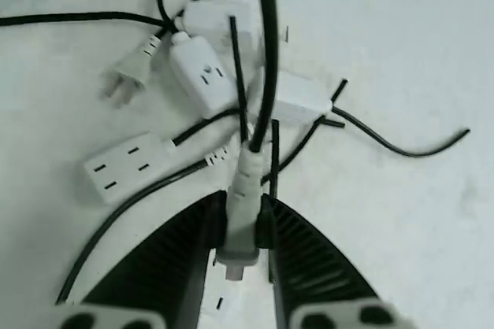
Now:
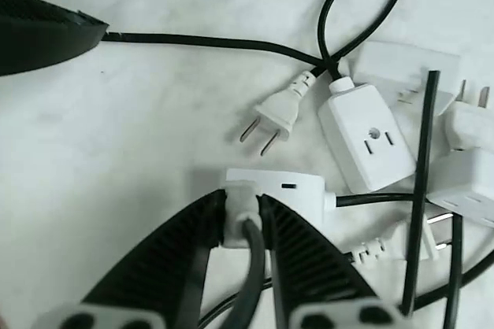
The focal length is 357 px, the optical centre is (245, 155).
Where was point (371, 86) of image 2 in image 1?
[201, 37]
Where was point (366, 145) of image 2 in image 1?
[203, 78]
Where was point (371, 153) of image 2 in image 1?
[207, 83]
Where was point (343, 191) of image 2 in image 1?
[199, 120]
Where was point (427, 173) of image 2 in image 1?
[244, 92]
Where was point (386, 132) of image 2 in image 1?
[217, 68]
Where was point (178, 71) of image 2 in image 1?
[55, 46]
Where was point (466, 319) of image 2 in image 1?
[293, 192]
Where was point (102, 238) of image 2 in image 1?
[12, 183]
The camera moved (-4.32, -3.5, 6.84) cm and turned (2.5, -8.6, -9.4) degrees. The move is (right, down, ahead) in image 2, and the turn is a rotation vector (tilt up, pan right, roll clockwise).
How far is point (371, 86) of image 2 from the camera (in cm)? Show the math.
Match in image 1: (201, 37)
Lens distortion: small
Corrected for the turn = (201, 37) rotated by (-2.5, 8.6, 9.4) degrees = (273, 53)
Parallax in x = 273 - 371 = -98 px
Pixels from centre = 273 - 245 = 28 px
Depth = (focal length * move right - pixels from centre * move ahead) / parallax = (357 * (-4.32) - 28 * 6.84) / (-98) = (-1542.24 - 191.52) / (-98) = -1733.76 / (-98) = 17.7 cm
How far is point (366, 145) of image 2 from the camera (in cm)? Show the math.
Match in image 1: (203, 78)
Lens distortion: small
Corrected for the turn = (203, 78) rotated by (-2.5, 8.6, 9.4) degrees = (268, 93)
Parallax in x = 268 - 366 = -98 px
Pixels from centre = 268 - 245 = 23 px
Depth = (focal length * move right - pixels from centre * move ahead) / parallax = (357 * (-4.32) - 23 * 6.84) / (-98) = (-1542.24 - 157.32) / (-98) = -1699.56 / (-98) = 17.3 cm
